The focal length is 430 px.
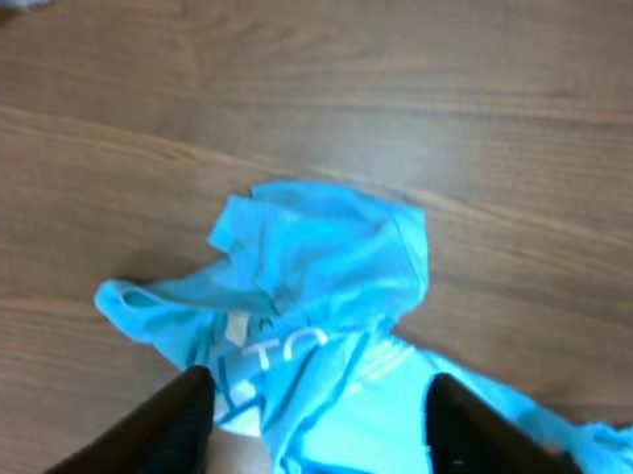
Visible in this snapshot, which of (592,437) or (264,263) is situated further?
(592,437)

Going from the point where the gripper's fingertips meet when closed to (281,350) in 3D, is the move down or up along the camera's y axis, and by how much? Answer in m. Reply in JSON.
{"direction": "down", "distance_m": 0.060}

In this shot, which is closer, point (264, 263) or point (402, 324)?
point (264, 263)

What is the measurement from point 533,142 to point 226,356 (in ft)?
1.11

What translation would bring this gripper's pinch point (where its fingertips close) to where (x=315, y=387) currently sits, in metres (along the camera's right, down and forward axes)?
(-0.001, 0.095, 0.271)

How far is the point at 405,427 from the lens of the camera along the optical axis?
38.7 cm

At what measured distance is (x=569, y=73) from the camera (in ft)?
1.31

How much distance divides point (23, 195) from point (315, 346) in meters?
0.29

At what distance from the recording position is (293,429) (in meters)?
0.36

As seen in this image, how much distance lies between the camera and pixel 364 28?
1.279 feet

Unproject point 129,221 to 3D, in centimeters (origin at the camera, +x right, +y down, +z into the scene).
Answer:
(-16.8, -1.4, 38.7)

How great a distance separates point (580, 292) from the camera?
0.41 meters

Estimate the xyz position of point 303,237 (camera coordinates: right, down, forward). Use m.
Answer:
(-0.011, 0.001, 0.370)

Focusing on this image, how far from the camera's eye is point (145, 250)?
0.39m

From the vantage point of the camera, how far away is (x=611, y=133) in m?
0.40

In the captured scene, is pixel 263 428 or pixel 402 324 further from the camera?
pixel 402 324

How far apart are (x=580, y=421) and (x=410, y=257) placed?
248mm

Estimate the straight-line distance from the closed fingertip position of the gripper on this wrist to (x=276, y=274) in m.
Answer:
0.28

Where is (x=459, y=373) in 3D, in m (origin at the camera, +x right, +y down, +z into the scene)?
(0.133, 0.127, 0.395)

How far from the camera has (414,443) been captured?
0.39 meters

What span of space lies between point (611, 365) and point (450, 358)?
0.16 metres

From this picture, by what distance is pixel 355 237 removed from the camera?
14.54 inches

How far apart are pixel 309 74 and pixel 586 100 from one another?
0.27 meters

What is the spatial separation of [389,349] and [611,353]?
0.746 ft

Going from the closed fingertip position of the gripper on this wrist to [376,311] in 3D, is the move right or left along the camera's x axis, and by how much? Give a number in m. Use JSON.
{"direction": "right", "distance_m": 0.050}
